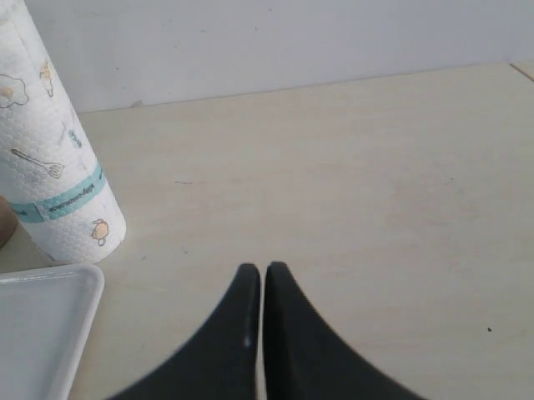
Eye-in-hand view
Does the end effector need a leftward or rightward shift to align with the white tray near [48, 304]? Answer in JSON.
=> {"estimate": "left"}
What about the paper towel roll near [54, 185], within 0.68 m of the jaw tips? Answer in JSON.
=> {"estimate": true}
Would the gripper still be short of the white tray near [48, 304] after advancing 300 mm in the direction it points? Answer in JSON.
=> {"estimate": false}
